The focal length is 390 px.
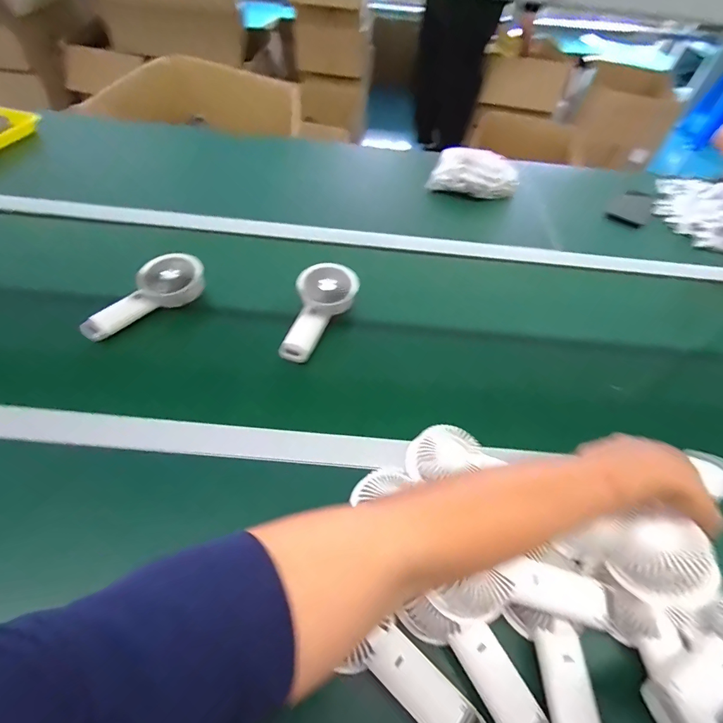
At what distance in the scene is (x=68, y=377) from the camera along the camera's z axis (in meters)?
1.16

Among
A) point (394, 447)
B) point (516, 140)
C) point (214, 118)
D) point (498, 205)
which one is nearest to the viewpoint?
point (394, 447)

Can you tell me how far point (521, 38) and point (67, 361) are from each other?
2373 mm

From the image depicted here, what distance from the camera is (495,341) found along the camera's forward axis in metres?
0.67

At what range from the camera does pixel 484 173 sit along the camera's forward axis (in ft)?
2.83

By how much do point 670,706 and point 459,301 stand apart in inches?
20.91

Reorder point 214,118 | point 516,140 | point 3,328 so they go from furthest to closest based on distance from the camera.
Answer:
point 516,140, point 214,118, point 3,328

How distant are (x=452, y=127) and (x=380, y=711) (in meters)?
2.46

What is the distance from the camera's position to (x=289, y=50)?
2.19 metres

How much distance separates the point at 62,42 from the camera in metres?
1.55

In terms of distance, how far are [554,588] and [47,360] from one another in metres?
1.32

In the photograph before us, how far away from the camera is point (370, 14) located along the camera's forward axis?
1.91 meters

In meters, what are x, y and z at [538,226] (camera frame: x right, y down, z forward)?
(0.403, -0.307, 0.898)

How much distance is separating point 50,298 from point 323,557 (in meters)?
1.11

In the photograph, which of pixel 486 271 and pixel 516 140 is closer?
pixel 486 271

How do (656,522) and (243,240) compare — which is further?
(243,240)

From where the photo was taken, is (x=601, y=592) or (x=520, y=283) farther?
(x=520, y=283)

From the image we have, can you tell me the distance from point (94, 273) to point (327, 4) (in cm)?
184.0

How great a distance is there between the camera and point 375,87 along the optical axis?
227.8cm

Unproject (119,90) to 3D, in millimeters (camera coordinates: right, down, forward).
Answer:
(-646, -723, 1051)

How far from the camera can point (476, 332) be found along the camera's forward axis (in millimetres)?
678

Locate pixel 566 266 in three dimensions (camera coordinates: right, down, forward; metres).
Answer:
(0.358, -0.166, 0.689)

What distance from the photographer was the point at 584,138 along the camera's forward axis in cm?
188.3
